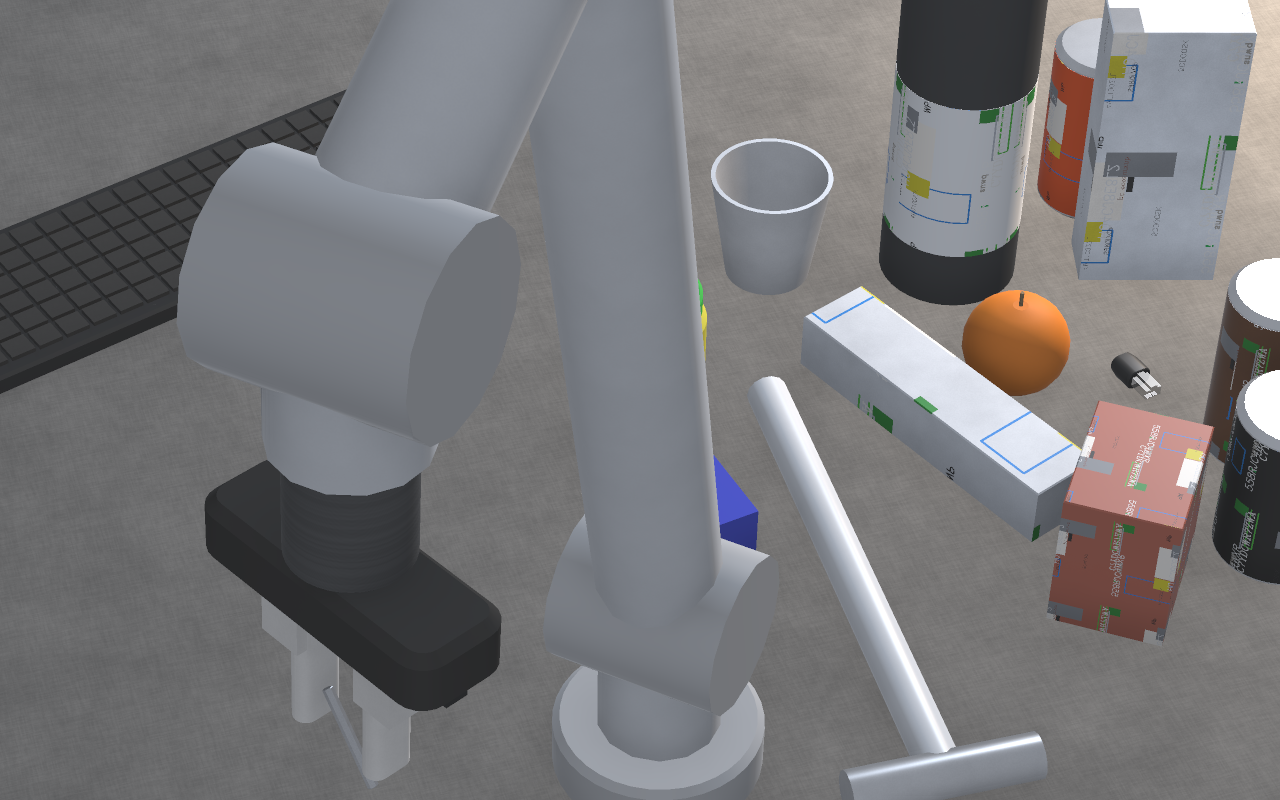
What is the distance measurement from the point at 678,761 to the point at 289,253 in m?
0.63

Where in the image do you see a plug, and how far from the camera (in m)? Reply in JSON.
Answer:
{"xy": [1135, 375], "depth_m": 1.981}

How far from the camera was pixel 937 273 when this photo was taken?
2.03 meters

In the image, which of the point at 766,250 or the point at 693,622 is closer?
the point at 693,622

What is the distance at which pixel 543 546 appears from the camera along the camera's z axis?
187.5cm

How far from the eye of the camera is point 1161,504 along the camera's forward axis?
1.78 metres

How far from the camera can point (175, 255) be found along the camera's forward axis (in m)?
2.04

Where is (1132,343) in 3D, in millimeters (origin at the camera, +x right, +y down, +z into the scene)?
(311, -36, 2021)

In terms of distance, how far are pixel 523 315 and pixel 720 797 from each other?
0.44 m

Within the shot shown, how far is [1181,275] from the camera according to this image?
81.29 inches

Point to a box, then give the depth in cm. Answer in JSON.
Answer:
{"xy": [1161, 138], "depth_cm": 199.0}

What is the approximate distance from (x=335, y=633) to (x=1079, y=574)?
0.67m

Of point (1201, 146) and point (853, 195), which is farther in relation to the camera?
point (853, 195)

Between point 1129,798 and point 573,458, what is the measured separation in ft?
1.33

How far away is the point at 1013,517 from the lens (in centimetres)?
188.8

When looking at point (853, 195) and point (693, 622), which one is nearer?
point (693, 622)

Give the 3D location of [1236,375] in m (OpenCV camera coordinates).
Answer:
(0.352, -0.014, 1.888)

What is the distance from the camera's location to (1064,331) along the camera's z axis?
6.417 feet

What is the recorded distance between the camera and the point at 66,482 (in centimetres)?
190.8
